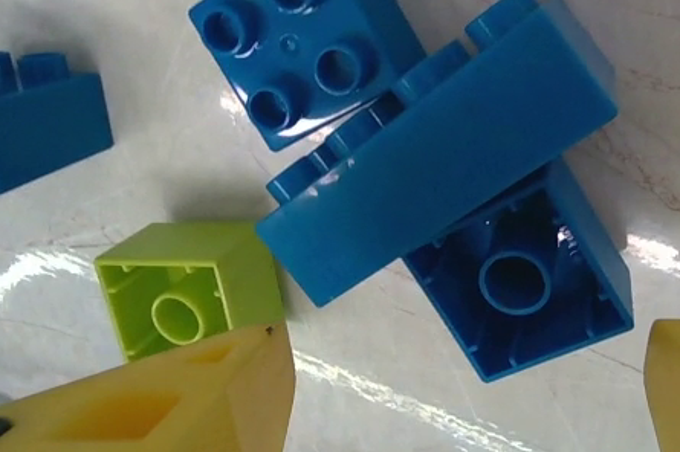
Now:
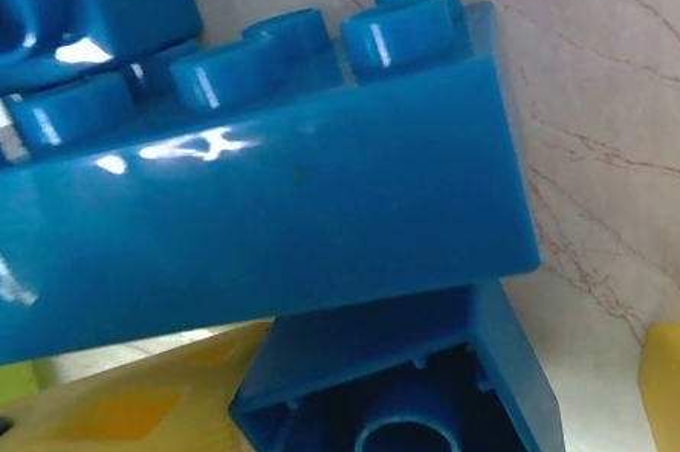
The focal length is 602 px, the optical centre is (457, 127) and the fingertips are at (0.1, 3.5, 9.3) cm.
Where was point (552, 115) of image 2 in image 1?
[610, 57]
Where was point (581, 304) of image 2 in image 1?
[647, 200]
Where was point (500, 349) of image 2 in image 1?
[569, 203]
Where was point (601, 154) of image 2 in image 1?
[648, 83]
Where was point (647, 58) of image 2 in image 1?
[673, 11]
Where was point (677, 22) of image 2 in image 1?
out of view
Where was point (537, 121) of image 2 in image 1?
[601, 62]
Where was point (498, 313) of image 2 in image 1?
[568, 185]
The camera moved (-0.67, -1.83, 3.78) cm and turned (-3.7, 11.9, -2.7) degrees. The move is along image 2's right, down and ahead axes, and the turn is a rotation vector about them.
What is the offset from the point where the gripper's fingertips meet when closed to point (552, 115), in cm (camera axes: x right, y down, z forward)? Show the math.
Same point in image 1: (610, 57)
Lens distortion: small
With the camera's turn undone = (610, 57) rotated by (3.7, -11.9, 2.7) degrees = (487, 24)
Disparity in y = 24 − 115 = -91 px
Pixels from centre = 24 − 127 = -103 px
Depth = (focal length × move down − pixels from centre × move ahead) ÷ disparity = (602 × (-1.83) − (-103) × 3.78) ÷ (-91) = (-1101.66 − (-389.34)) ÷ (-91) = -712.32 ÷ (-91) = 7.8 cm
Right of the camera = (x − centre x) × depth ÷ focal length = (552 − 457) × 7.8 ÷ 602 = 1.2 cm
Down from the camera = (y − centre y) × depth ÷ focal length = (115 − 127) × 7.8 ÷ 602 = -0.2 cm
Offset = (right, down, depth) − fingertips = (1.2, -0.2, 7.8) − (0.1, 3.5, 9.3) = (1.1, -3.7, -1.5) cm
If I closed now, would that point be between the fingertips? no
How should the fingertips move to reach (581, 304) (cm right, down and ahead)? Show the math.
Same point in image 1: (647, 200)
Lens distortion: small
With the camera's turn undone = (647, 200) rotated by (3.7, -11.9, 2.7) degrees = (513, 164)
Disparity in y = 164 − 304 = -140 px
Pixels from centre = 164 − 127 = 37 px
Depth = (focal length × move down − pixels from centre × move ahead) ÷ disparity = (602 × (-1.83) − 37 × 3.78) ÷ (-140) = (-1101.66 − 139.86) ÷ (-140) = -1241.52 ÷ (-140) = 8.9 cm
Right of the camera = (x − centre x) × depth ÷ focal length = (581 − 457) × 8.9 ÷ 602 = 1.8 cm
Down from the camera = (y − centre y) × depth ÷ focal length = (304 − 127) × 8.9 ÷ 602 = 2.6 cm
Offset = (right, down, depth) − fingertips = (1.8, 2.6, 8.9) − (0.1, 3.5, 9.3) = (1.7, -0.9, -0.4) cm
If I closed now, would that point be between the fingertips? yes
